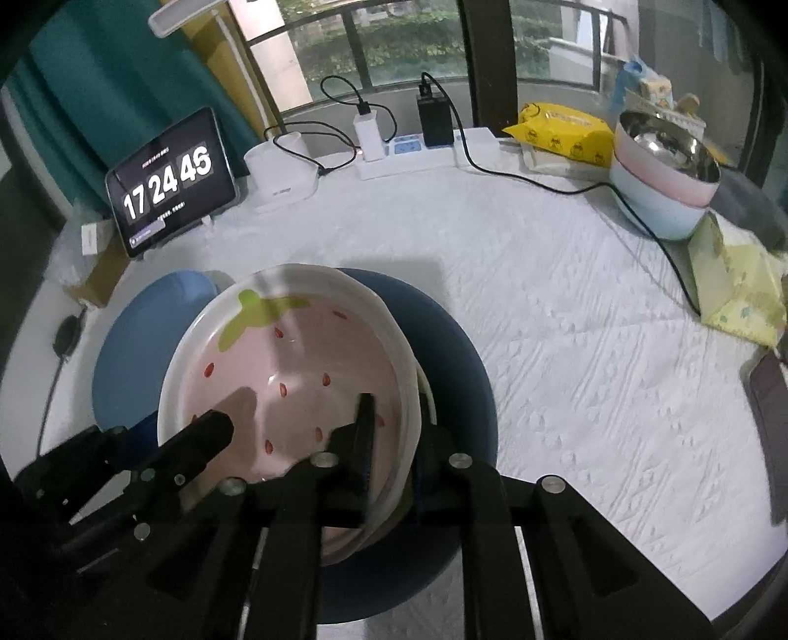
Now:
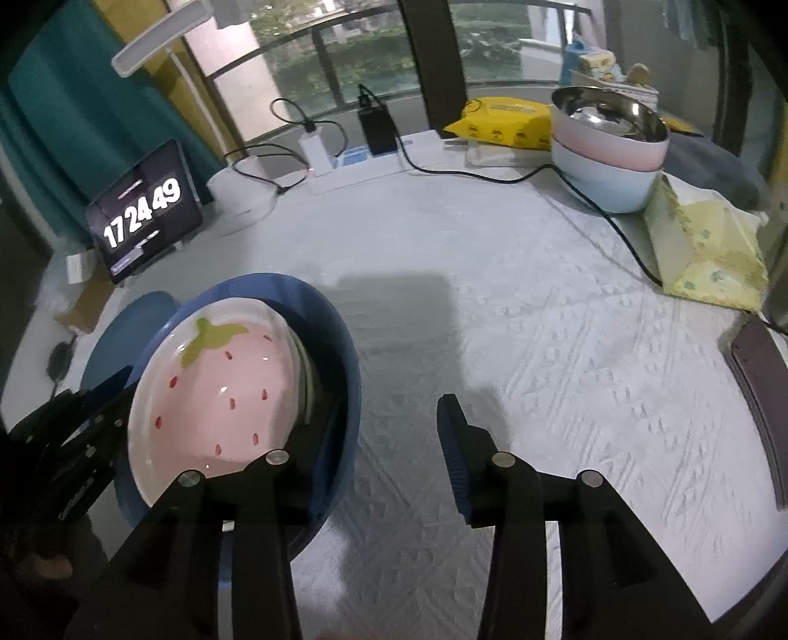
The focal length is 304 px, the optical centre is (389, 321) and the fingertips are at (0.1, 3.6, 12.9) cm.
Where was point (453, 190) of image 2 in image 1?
[509, 193]
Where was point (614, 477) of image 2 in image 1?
[653, 485]
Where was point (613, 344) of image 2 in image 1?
[659, 366]
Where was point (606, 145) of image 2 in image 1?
[665, 177]
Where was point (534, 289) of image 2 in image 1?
[595, 306]
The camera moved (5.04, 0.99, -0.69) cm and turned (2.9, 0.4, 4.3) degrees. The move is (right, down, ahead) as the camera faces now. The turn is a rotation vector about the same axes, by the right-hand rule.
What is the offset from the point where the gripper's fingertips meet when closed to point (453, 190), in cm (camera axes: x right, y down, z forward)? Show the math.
In image 1: (509, 193)
Lens distortion: too large to triangulate
Depth by eye ≈ 30.5 cm
Right of the camera ≈ 7.0 cm
Down from the camera ≈ -14.3 cm
Offset = (right, down, depth) − fingertips = (7.0, -14.3, 30.5) − (0.1, 3.6, 12.9) = (6.9, -17.9, 17.6) cm
Between the fingers? no
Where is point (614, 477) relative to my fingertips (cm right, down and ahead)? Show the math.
In image 1: (653, 485)
Lens distortion: too large to triangulate
Depth by eye ≈ 11.7 cm
Right of the camera ≈ 12.5 cm
Down from the camera ≈ 8.7 cm
Offset = (right, down, depth) − fingertips = (12.5, 8.7, 11.7) − (0.1, 3.6, 12.9) = (12.4, 5.1, -1.2) cm
Between the fingers? no
